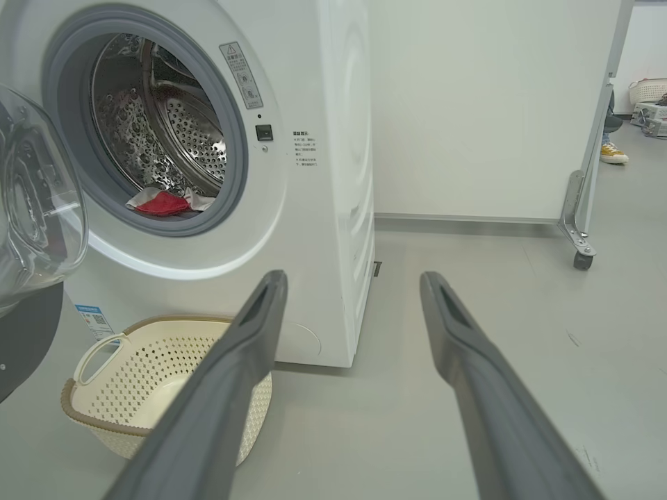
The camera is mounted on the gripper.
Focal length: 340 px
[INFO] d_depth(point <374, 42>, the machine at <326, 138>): 49.1 cm
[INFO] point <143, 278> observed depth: 64.5 cm
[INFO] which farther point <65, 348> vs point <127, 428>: Point <65, 348>
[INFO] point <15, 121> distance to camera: 40.1 cm
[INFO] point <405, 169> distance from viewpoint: 108.5 cm
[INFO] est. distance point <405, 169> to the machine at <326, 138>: 66.9 cm
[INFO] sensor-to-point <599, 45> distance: 86.8 cm
